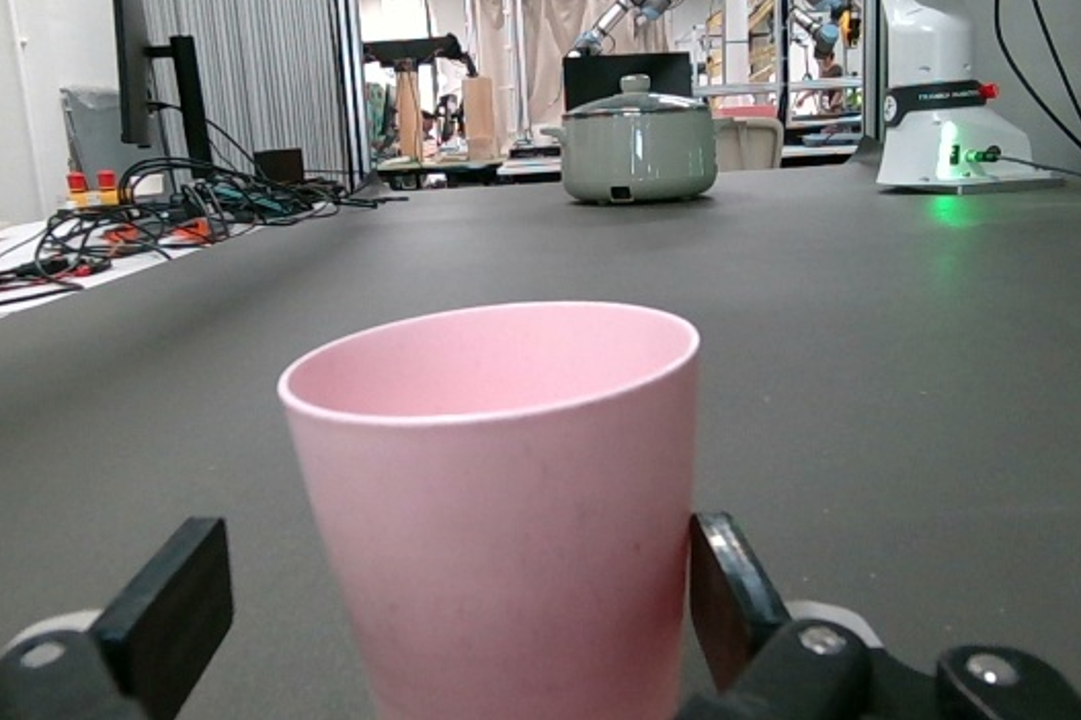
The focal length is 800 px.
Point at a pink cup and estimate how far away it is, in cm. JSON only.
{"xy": [497, 454], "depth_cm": 11.1}
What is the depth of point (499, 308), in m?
0.176
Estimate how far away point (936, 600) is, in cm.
19.7
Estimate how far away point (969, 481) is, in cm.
25.7
